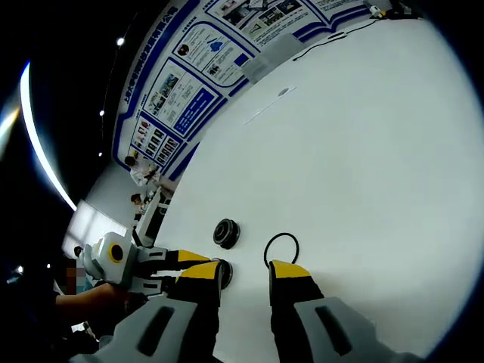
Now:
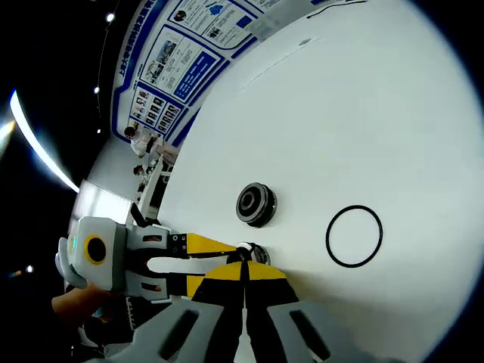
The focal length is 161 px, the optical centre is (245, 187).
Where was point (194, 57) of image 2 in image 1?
[194, 93]
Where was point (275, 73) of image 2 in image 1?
[256, 125]
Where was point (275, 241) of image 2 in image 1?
[237, 259]
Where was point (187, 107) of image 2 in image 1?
[186, 142]
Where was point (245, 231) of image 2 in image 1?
[218, 251]
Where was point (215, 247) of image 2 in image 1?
[197, 258]
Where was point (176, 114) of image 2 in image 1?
[175, 148]
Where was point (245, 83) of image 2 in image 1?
[233, 130]
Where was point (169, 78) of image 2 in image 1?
[170, 111]
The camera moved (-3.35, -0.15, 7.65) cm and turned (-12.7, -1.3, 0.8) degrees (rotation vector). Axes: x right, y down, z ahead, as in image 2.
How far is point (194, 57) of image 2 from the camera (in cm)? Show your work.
In image 1: (194, 93)
Lens distortion: too large to triangulate
Depth by eye ≈ 159.3 cm
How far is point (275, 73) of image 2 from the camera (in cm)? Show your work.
In image 1: (256, 125)
Lens distortion: too large to triangulate
Depth by eye ≈ 29.5 cm
